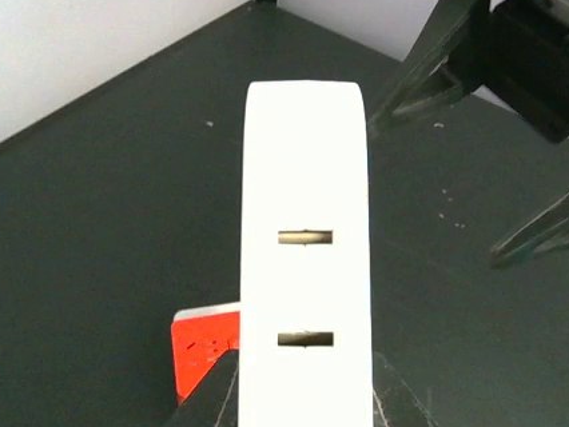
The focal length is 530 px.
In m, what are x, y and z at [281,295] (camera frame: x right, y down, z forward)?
(0.000, 0.012, 0.076)

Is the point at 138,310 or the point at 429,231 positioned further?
the point at 429,231

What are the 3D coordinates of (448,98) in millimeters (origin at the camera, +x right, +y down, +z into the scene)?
(77, -54, 243)

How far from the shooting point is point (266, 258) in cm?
7.7

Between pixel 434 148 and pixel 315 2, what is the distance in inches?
14.61

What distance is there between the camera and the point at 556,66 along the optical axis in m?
0.213

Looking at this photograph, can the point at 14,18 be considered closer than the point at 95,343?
No

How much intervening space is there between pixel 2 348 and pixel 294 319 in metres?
0.469

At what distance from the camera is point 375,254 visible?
0.564 meters

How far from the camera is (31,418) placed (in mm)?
427

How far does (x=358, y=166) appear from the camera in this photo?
0.079m

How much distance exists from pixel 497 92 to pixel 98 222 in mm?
432

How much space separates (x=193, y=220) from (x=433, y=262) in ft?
0.862

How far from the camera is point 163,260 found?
0.534 m

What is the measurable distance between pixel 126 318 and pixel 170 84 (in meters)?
0.357

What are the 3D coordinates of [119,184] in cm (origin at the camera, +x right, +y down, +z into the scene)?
(-18.4, -3.2, 59.4)

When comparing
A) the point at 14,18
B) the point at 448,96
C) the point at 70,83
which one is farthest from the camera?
the point at 70,83

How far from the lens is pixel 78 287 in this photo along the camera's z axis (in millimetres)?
507

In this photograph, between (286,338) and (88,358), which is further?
(88,358)

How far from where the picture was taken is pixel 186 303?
0.506m

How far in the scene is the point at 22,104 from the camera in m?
0.635

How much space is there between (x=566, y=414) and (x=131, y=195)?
0.484m

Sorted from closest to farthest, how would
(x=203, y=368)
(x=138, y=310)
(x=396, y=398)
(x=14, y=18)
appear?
(x=396, y=398) → (x=203, y=368) → (x=138, y=310) → (x=14, y=18)
